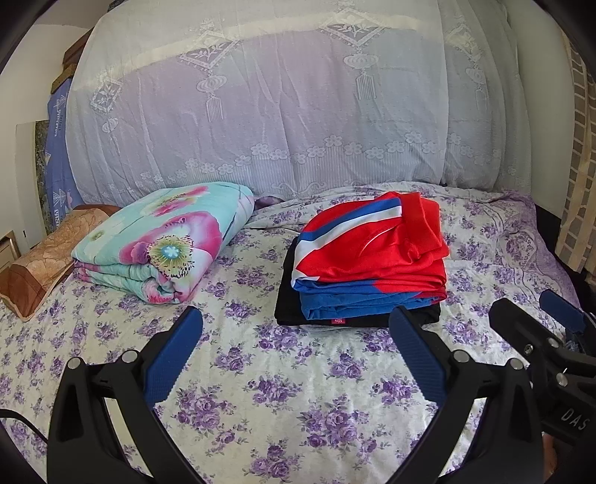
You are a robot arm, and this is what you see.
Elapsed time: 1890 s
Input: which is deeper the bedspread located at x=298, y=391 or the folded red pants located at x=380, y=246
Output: The folded red pants
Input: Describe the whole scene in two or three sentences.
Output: A bed covered in a white sheet with purple flowers holds a folded turquoise floral quilt on the left and a stack of red, blue and black folded fabric near the middle. A pale, lacy cloth hangs behind the bed, and a brown patterned pillow-like item lies at the far left. Black gripper arms with blue pads reach in from the bottom and right.
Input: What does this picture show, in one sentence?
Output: It shows a bed with folded fabric items on it, seen between black gripper parts with blue pads.
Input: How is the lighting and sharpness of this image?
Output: The scene is evenly lit and mostly in focus.
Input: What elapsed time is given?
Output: 1890 s
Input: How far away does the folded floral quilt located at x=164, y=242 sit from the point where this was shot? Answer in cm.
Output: Approx. 37.6 cm
